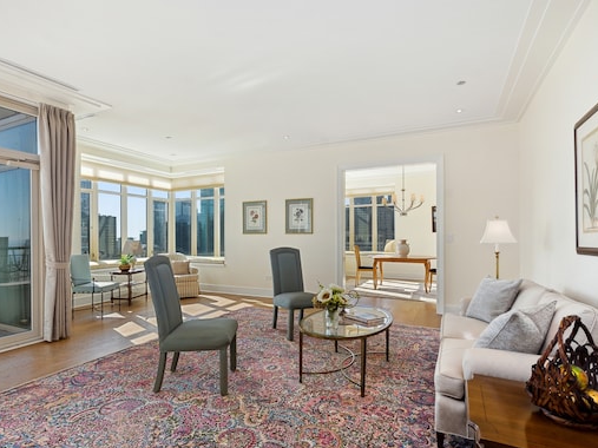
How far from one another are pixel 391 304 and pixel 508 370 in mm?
4202

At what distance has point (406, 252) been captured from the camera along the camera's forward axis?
720cm

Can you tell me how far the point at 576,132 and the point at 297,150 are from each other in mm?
4189

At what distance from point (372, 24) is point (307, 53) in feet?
2.06

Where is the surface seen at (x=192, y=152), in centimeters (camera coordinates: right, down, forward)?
(-210, -139, 661)

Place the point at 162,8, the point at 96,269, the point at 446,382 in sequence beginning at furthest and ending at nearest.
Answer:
the point at 96,269
the point at 162,8
the point at 446,382

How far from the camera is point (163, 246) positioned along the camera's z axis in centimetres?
783

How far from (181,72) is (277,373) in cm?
302

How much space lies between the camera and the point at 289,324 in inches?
154

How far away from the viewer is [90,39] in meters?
2.75

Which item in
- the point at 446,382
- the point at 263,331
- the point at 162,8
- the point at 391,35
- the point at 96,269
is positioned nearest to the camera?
the point at 446,382

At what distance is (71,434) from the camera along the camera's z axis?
1995mm

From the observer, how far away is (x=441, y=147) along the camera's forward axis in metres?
5.38

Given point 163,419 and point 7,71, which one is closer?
point 163,419

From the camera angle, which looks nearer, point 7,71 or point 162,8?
point 162,8

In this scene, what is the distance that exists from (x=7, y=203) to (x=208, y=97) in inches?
99.9

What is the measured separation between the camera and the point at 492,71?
3.58m

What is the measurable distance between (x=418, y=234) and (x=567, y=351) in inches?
306

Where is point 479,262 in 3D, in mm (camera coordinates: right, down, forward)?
(2574, 559, 5152)

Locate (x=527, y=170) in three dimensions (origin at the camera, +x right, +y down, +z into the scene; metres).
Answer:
(2.80, -0.65, 4.49)

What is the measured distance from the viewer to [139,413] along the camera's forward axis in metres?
2.26

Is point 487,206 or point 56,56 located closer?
point 56,56

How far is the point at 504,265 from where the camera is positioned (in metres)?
5.04
